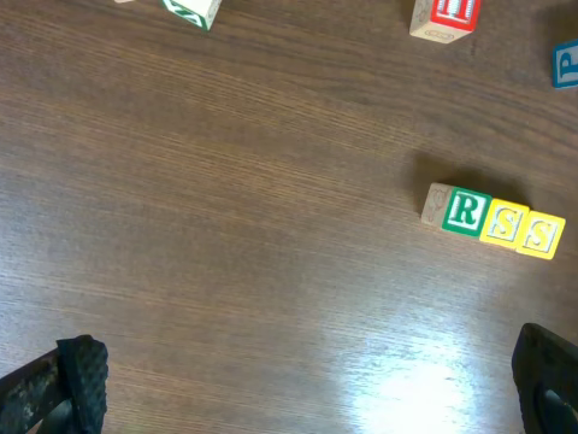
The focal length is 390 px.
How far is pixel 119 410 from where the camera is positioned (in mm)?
289

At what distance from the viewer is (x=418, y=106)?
0.272m

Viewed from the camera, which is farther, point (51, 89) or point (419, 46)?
point (419, 46)

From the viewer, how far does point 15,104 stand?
0.796 ft

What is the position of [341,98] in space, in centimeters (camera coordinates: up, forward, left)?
(8.1, 26.5, -3.6)

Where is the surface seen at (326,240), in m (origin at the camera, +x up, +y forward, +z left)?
(-0.017, 0.283, -0.027)

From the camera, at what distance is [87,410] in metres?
0.085

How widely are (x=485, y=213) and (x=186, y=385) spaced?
24.7cm

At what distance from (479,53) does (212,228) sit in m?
0.223

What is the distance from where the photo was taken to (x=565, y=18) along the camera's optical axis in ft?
0.894

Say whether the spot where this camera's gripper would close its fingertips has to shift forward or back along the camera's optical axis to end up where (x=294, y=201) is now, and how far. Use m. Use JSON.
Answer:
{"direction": "forward", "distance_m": 0.180}

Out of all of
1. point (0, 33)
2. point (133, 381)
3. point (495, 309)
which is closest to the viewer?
point (0, 33)

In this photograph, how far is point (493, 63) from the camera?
10.73 inches

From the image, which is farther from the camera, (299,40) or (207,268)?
(207,268)

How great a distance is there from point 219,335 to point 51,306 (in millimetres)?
116

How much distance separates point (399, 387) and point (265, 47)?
276 mm

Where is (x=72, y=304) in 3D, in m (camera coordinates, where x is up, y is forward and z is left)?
(-0.060, 0.270, 0.149)

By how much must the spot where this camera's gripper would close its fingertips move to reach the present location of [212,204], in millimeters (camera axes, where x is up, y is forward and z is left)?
(42, 173, 53)

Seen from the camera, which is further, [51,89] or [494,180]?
[494,180]

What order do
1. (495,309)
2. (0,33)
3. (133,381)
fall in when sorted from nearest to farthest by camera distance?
(0,33) → (133,381) → (495,309)

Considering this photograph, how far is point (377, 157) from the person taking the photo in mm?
275

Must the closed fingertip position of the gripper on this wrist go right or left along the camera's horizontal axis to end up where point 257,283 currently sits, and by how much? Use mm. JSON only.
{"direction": "left", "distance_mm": 24}

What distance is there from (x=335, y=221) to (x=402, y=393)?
15.7 cm

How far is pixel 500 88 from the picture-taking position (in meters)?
0.276

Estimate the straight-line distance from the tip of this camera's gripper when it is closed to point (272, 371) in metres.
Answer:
0.220

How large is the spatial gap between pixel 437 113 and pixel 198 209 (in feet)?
0.592

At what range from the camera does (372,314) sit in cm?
29.8
